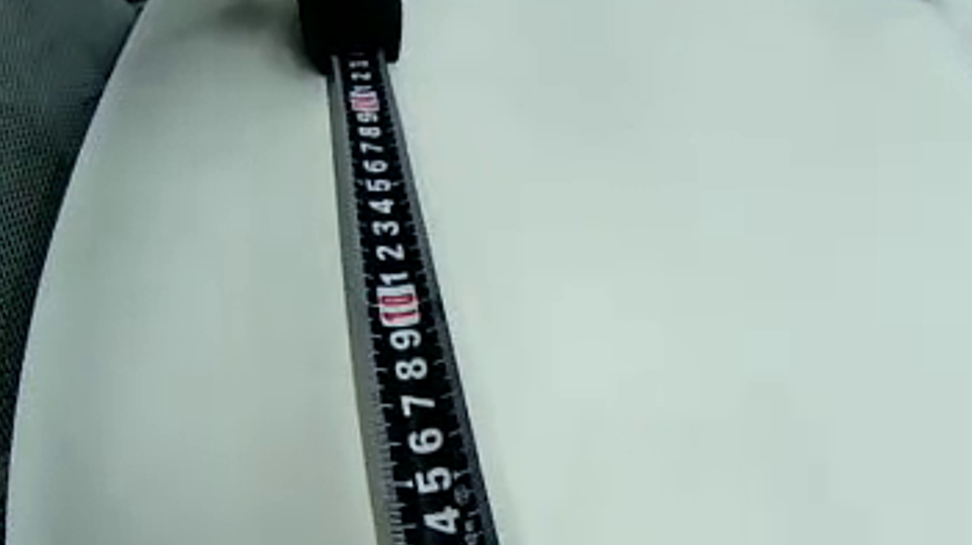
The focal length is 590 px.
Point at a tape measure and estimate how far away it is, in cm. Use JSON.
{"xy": [430, 507], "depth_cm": 13.0}
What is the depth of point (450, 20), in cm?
25.8
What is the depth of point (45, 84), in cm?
24.3
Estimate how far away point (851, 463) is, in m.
0.140
